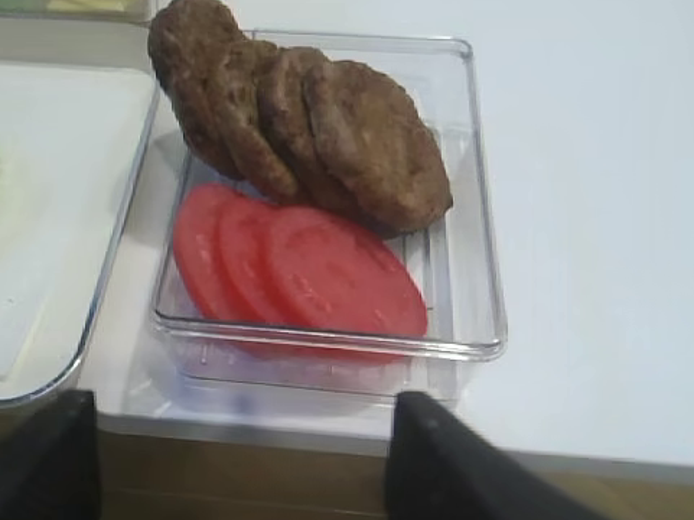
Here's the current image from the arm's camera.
Q: Compute the distance between the fingertips and the meat patty at (372,139).
A: 0.229 meters
